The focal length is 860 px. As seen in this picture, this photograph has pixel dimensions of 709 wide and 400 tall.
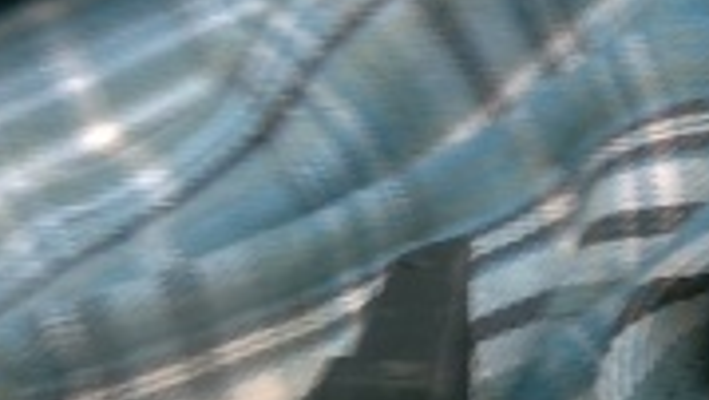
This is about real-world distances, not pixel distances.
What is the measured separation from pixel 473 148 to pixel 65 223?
66 millimetres

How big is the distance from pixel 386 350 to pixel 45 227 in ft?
0.264

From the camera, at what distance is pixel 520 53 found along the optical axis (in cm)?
15.4

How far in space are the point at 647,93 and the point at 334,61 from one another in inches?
2.03

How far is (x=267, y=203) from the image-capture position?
0.410 ft

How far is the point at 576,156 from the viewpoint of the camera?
0.140 m

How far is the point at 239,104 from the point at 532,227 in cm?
5.5

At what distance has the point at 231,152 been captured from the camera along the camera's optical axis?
5.52 inches

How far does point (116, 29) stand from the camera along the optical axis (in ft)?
0.562

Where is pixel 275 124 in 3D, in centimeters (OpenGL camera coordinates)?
(-1.2, 1.2, -14.0)

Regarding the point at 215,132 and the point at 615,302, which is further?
the point at 215,132

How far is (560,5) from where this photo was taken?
0.160 m

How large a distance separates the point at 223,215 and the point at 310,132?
1.8 cm

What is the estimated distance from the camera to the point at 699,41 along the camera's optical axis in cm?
14.5

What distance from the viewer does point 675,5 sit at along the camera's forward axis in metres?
0.155

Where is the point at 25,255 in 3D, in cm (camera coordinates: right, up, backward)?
(-5.0, -0.9, -14.6)

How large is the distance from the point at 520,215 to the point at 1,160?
0.087 meters

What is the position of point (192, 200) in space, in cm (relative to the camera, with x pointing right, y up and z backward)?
(-2.3, 0.0, -13.2)

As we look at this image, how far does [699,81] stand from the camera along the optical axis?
13.8 centimetres
